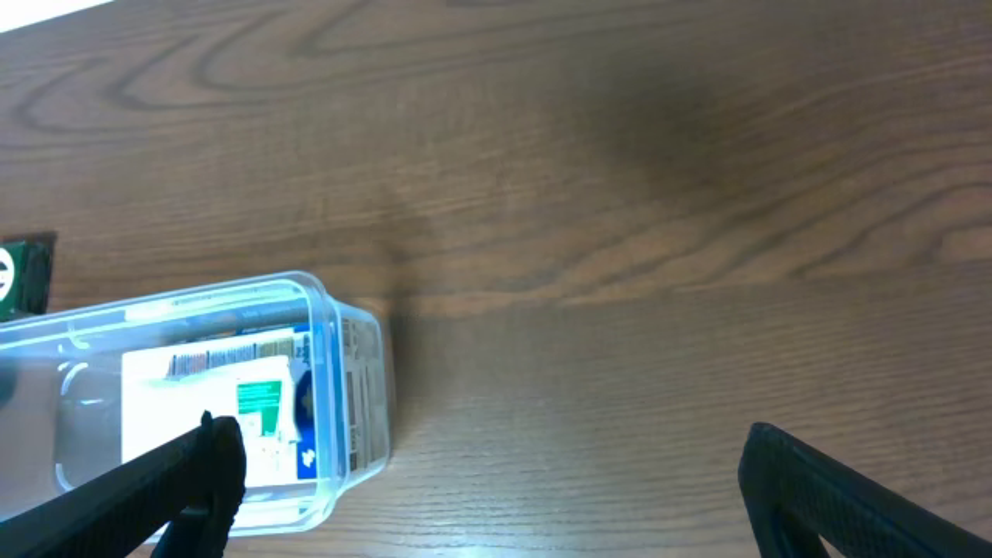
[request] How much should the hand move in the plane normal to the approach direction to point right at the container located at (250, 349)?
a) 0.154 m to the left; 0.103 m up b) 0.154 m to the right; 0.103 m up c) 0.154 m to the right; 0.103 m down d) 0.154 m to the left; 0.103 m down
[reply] d) 0.154 m to the left; 0.103 m down
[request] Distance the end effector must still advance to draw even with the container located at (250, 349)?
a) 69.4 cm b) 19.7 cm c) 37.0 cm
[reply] b) 19.7 cm
